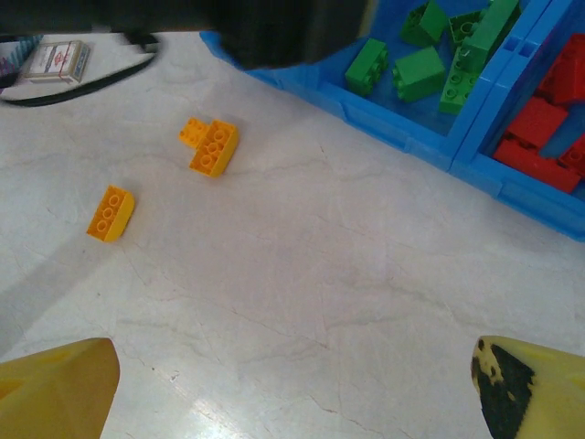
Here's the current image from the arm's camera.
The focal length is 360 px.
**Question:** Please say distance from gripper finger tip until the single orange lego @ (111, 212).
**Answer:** about 39.3 centimeters

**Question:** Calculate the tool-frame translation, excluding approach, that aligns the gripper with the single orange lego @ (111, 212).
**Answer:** 21.2 centimeters left; 10.5 centimeters down

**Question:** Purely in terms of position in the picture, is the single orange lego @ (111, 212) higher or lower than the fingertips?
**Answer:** higher

